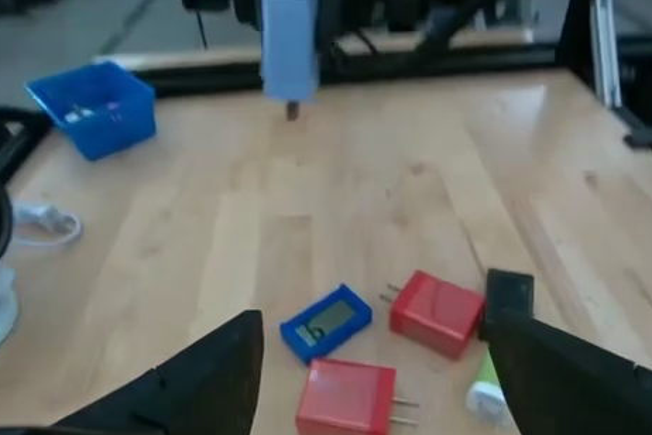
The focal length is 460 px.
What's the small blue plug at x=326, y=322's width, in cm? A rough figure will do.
~4 centimeters.
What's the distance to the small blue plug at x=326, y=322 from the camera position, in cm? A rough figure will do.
~33 centimeters.
